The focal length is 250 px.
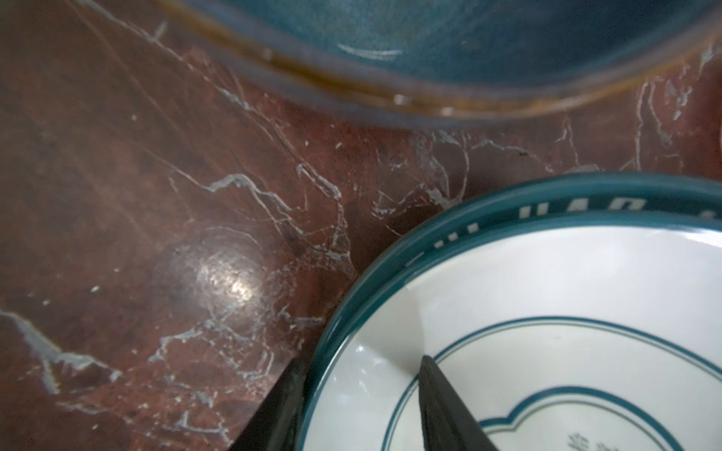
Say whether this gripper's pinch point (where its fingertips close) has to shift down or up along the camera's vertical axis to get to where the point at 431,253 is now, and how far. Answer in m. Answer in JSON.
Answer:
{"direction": "up", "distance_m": 0.042}

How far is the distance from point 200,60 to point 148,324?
0.091 m

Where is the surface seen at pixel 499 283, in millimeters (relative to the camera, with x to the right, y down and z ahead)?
(44, 18, 80)

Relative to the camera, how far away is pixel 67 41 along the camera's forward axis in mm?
77

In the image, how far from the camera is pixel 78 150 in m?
0.082

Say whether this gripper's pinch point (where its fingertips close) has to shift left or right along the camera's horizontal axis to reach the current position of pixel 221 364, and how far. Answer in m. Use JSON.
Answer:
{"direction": "left", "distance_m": 0.055}

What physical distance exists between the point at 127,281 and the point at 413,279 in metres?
0.101

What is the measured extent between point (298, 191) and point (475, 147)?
74 mm

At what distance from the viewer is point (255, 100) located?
8.9cm

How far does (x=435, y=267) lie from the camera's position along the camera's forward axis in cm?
7.9

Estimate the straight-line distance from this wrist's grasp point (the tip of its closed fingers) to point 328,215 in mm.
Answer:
56

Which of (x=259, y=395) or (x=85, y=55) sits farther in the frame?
(x=259, y=395)

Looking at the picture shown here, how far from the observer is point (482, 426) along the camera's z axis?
95 millimetres

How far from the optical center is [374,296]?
3.33 inches

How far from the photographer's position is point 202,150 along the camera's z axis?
0.088m

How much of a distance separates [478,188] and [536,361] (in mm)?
63

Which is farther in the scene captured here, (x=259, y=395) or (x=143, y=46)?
(x=259, y=395)

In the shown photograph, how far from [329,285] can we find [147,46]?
9.7 centimetres

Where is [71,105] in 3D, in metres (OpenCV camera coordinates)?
(-0.092, -0.035, 0.080)

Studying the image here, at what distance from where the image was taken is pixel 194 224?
0.302 feet

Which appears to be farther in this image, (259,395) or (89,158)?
(259,395)

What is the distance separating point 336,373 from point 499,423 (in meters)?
0.066

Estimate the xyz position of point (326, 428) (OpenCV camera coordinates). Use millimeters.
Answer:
(-12, 64, 85)

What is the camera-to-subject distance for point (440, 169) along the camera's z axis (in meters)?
0.104

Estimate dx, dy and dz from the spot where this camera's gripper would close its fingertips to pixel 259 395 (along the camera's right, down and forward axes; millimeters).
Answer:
(-42, 17, 13)
